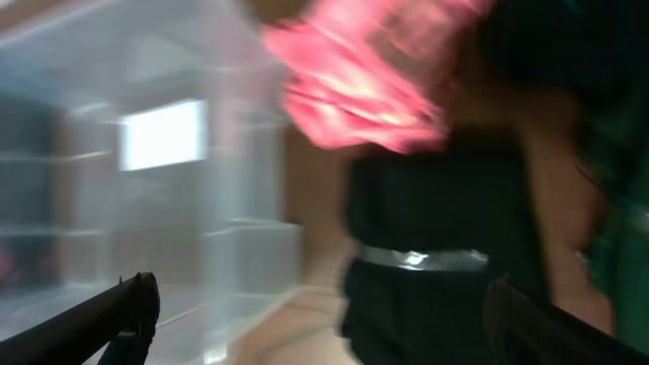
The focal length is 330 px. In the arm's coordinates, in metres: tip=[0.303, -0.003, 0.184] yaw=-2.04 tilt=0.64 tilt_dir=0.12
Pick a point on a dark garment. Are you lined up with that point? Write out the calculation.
Dark garment: at (436, 202)
Spot straight below the gripper: (406, 247)
Error right in the picture ≈ 0.022 m
Error up in the picture ≈ 0.032 m
Picture right, in the arm's axes = (cos(yaw), sin(yaw)) = (cos(-2.04), sin(-2.04)) = (-0.452, -0.892)
Picture up, in the arm's axes = (-sin(yaw), cos(yaw)) = (0.892, -0.452)
Move = error right × picture right + error up × picture up = 0.022 × (-0.452, -0.892) + 0.032 × (0.892, -0.452) = (0.019, -0.034) m
New position = tip + move = (0.303, -0.003) + (0.019, -0.034) = (0.322, -0.037) m
Length of the move = √(0.019² + (-0.034)²) = 0.039 m
Lined up (within 0.02 m)? 0.039 ≥ 0.02, so no
